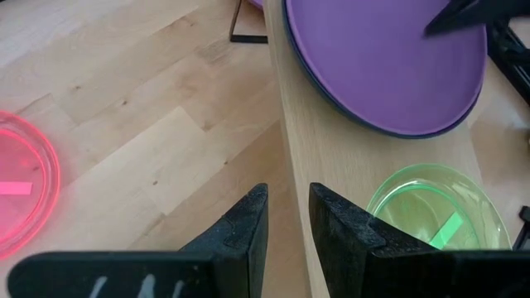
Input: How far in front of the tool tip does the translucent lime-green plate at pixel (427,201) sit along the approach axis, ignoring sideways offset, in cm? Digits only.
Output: 11.4
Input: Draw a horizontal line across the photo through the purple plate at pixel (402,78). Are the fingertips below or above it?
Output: below
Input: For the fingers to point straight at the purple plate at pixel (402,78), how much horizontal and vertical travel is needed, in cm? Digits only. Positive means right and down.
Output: [11.0, -3.6]
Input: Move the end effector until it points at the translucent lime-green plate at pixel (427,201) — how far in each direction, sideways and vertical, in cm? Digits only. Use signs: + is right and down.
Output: [13.4, 6.9]
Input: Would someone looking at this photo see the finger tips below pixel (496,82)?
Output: yes
